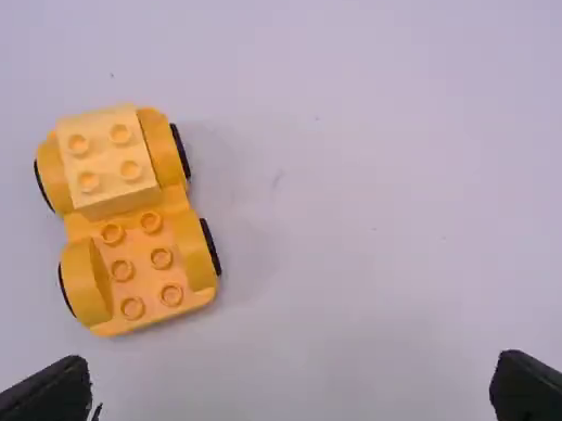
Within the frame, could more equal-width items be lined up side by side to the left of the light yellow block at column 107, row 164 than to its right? no
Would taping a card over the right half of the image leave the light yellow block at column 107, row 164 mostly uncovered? yes
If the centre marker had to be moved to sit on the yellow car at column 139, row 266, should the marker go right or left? left
